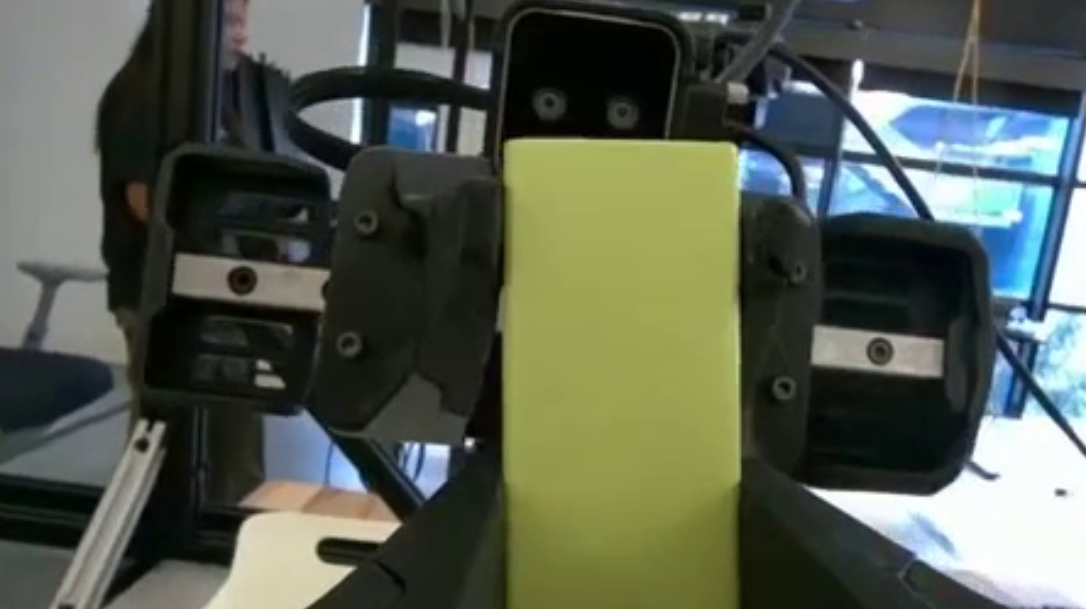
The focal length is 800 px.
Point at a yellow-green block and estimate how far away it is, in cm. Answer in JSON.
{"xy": [620, 309], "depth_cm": 9.6}
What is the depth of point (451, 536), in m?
0.081
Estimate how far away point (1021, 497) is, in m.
3.571
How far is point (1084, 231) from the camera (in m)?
4.137
